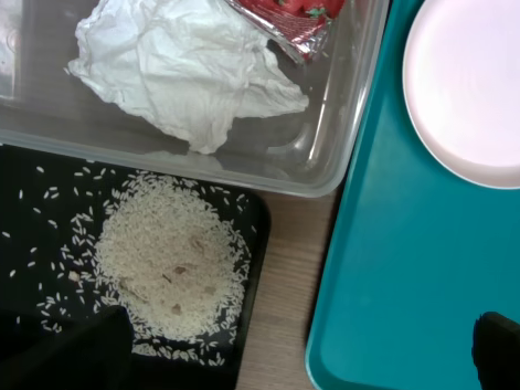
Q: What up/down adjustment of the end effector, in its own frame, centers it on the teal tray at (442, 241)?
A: 104 millimeters down
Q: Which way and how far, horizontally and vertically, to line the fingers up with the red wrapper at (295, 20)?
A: 7 millimeters to the left, 75 millimeters up
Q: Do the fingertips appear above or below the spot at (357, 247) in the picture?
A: below
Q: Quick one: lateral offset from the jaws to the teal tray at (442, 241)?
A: 124 millimeters to the right
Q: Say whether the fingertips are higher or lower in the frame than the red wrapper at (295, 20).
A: lower
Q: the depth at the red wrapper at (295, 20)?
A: roughly 256 millimeters
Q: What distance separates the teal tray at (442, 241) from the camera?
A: roughly 324 millimeters
